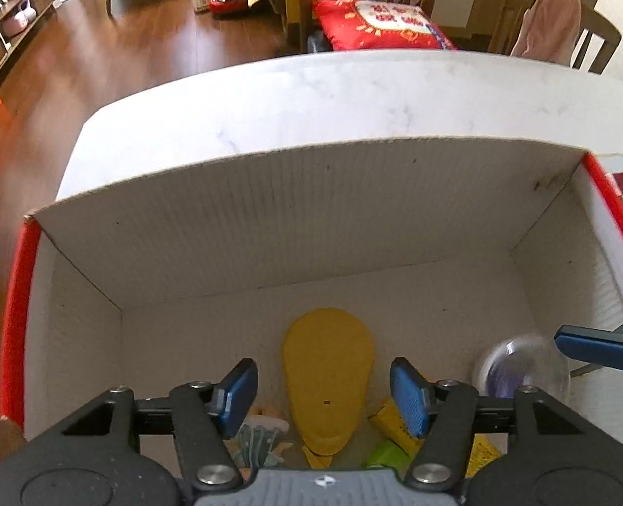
Question: how much behind point (80, 422) is point (253, 432)
Reply in plain English.
Answer: Point (253, 432) sits 8.9 centimetres further back.

Question: What depth does the camera see point (526, 403) at? Reply in plain English.
Answer: Roughly 8.1 centimetres.

Question: Q: distance between point (80, 422) and point (293, 23)? Reply in plain English.
Answer: Around 193.3 centimetres, point to point.

Question: Estimate depth: point (173, 200). Reply in plain English.
Answer: It's about 14.6 centimetres away.

Question: Find the distance between point (293, 23) and the camera. Reply in plain English.
Answer: It's 158.6 centimetres away.

Question: depth from camera for point (620, 431)
Reply in plain English.
Answer: It's 12.8 centimetres away.

Question: Depth of point (27, 148) from the viewer? Reply in plain English.
Answer: 137.1 centimetres or so.

Question: Now find how far point (173, 200) is from point (620, 431). Reply in plain English.
Answer: Close to 25.6 centimetres.

